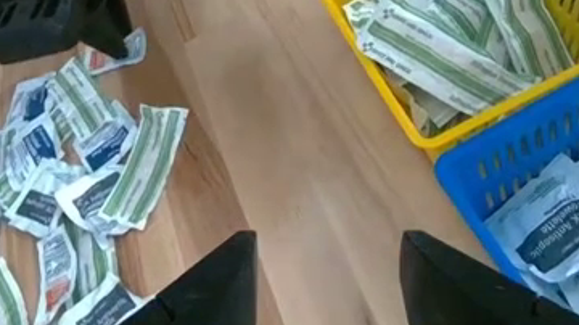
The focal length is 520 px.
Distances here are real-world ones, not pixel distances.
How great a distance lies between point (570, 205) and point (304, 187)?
0.14 m

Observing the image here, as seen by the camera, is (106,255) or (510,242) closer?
(510,242)

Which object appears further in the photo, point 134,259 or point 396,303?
point 134,259

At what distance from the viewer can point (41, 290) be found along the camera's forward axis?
326 mm

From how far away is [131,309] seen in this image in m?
0.30

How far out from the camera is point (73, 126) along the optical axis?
390 mm

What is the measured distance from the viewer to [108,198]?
341 millimetres

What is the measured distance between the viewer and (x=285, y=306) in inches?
10.73

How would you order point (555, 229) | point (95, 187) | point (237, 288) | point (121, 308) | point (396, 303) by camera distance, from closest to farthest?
point (237, 288) → point (555, 229) → point (396, 303) → point (121, 308) → point (95, 187)

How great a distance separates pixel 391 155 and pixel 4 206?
27.6cm

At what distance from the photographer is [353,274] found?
0.27 m

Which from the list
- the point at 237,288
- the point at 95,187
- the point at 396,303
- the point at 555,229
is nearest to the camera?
the point at 237,288

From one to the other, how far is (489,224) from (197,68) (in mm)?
235

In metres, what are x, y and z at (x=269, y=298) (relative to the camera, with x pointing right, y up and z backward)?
(-0.011, -0.073, -0.278)

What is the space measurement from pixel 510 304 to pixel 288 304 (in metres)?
0.21

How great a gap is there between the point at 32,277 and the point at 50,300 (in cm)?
2.8

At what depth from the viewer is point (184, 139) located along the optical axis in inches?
13.93

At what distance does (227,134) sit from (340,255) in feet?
0.38

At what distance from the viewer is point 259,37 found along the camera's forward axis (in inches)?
14.90

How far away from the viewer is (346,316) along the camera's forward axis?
26.0cm

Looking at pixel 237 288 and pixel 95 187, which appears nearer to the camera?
pixel 237 288

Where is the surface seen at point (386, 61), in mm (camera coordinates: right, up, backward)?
(48, 49, -255)

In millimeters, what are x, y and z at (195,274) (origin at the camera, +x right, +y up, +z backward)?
(-15, -18, -83)
